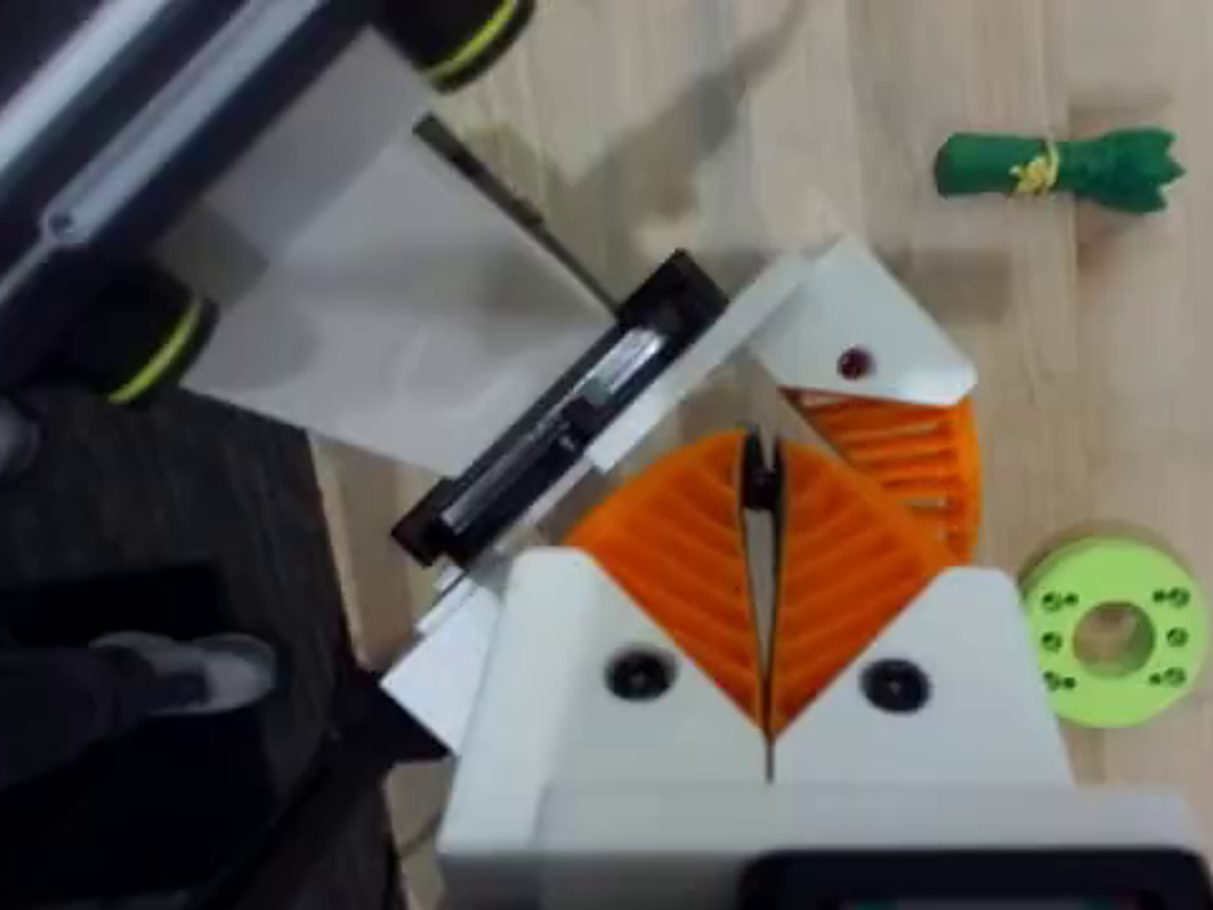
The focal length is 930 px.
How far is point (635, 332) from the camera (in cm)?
22.0
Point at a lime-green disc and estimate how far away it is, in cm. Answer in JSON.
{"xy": [1108, 582], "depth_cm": 41.6}
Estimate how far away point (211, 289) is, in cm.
14.0
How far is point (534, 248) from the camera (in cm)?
18.8
